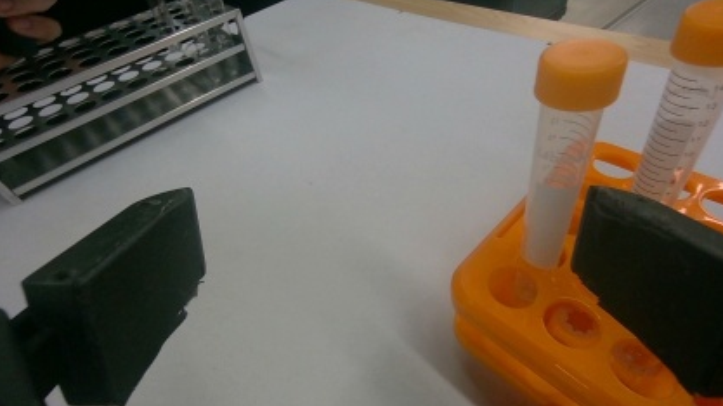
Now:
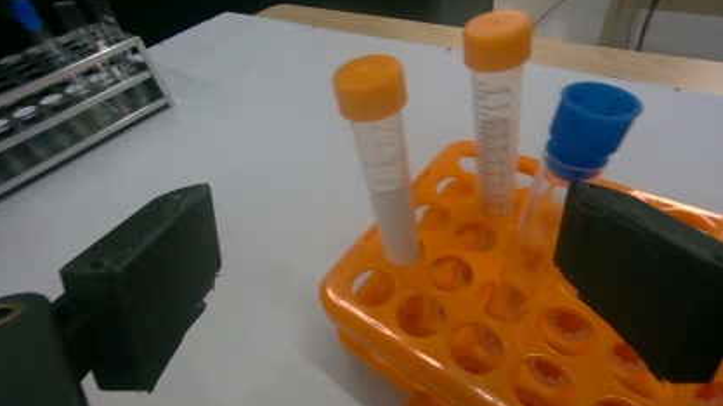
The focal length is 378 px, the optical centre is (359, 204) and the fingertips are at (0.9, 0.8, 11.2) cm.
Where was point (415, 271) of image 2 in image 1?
[559, 276]
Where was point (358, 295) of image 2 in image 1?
[494, 295]
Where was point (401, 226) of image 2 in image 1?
[558, 227]
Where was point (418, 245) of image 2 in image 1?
[562, 249]
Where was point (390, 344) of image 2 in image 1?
[538, 352]
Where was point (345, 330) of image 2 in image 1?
[478, 329]
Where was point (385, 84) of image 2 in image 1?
[607, 72]
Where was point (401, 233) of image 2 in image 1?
[553, 235]
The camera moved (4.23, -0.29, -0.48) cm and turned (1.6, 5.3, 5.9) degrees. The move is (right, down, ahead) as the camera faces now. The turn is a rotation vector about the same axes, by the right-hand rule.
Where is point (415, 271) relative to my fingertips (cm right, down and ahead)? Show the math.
Same point in image 1: (559, 276)
Lens distortion: small
With the camera's turn undone = (559, 276) rotated by (-1.6, -5.3, -5.9) degrees = (524, 265)
Shift in x = 524 - 415 = 109 px
Pixels from centre = 524 - 359 = 165 px
Depth = (focal length × move right - pixels from centre × move ahead) / shift = (378 × 4.23 - 165 × (-0.48)) / 109 = (1598.94 - (-79.2)) / 109 = 1678.14 / 109 = 15.4 cm
Right of the camera = (x - centre x) × depth / focal length = (415 - 359) × 15.4 / 378 = 2.3 cm
Down from the camera = (y - centre y) × depth / focal length = (271 - 204) × 15.4 / 378 = 2.7 cm
Offset = (right, down, depth) - fingertips = (2.3, 2.7, 15.4) - (0.9, 0.8, 11.2) = (1.4, 1.9, 4.2) cm
Would closing now pinch that exact spot? no
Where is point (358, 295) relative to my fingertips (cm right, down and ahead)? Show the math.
Same point in image 1: (494, 295)
Lens distortion: small
With the camera's turn undone = (494, 295) rotated by (-1.6, -5.3, -5.9) degrees = (465, 291)
Shift in x = 465 - 358 = 107 px
Pixels from centre = 465 - 359 = 106 px
Depth = (focal length × move right - pixels from centre × move ahead) / shift = (378 × 4.23 - 106 × (-0.48)) / 107 = (1598.94 - (-50.88)) / 107 = 1649.82 / 107 = 15.4 cm
Right of the camera = (x - centre x) × depth / focal length = (358 - 359) × 15.4 / 378 = 0.0 cm
Down from the camera = (y - centre y) × depth / focal length = (295 - 204) × 15.4 / 378 = 3.7 cm
Offset = (right, down, depth) - fingertips = (0.0, 3.7, 15.4) - (0.9, 0.8, 11.2) = (-0.9, 2.9, 4.2) cm
Would closing now pinch that exact spot? no
